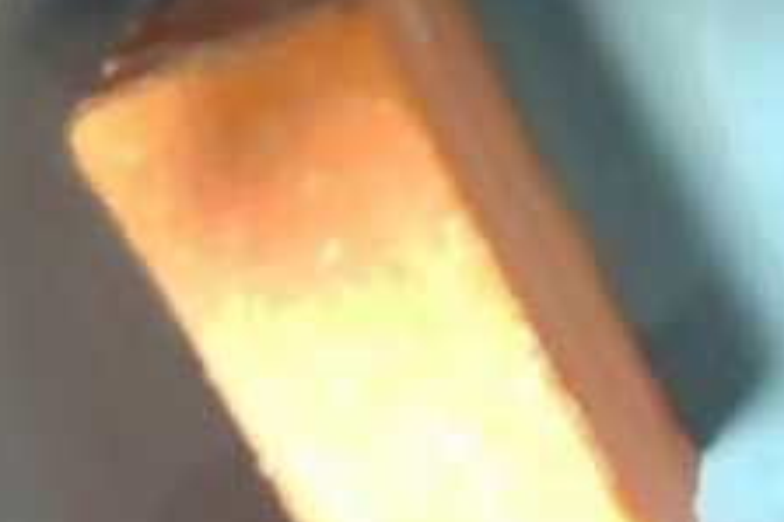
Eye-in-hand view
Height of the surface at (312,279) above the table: 1.4 inches
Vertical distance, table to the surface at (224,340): 1.4 inches
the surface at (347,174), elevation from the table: 1.5 inches
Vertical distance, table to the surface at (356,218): 1.5 inches
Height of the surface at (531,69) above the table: 0.0 inches
